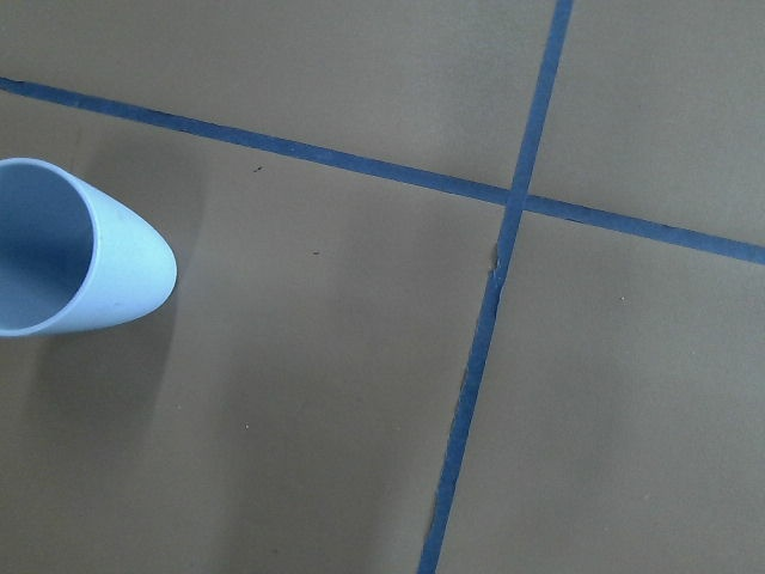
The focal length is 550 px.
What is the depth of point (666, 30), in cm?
33.4
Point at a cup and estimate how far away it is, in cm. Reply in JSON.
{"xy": [67, 275], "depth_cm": 32.1}
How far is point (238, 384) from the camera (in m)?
0.332
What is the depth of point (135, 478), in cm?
33.1
